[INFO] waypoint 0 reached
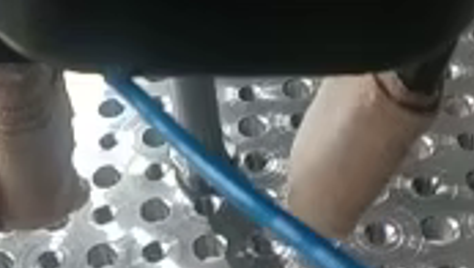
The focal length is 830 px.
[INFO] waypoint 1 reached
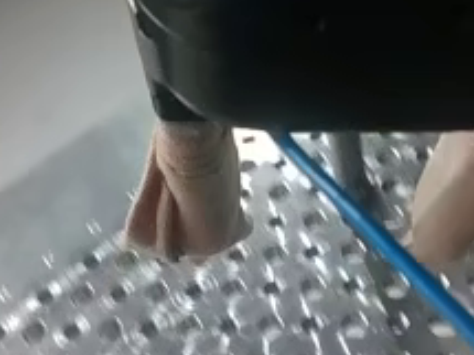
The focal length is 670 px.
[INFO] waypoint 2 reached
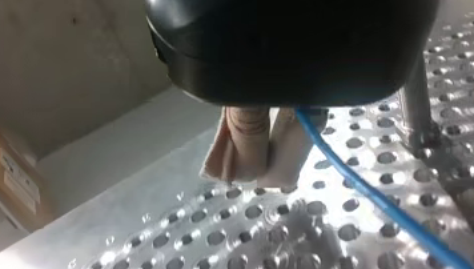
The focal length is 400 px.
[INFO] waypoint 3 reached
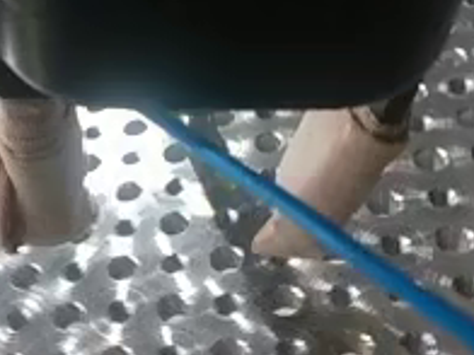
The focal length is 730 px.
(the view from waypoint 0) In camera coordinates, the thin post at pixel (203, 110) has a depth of 21.2 cm.
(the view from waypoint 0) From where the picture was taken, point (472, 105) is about 24.2 cm away.
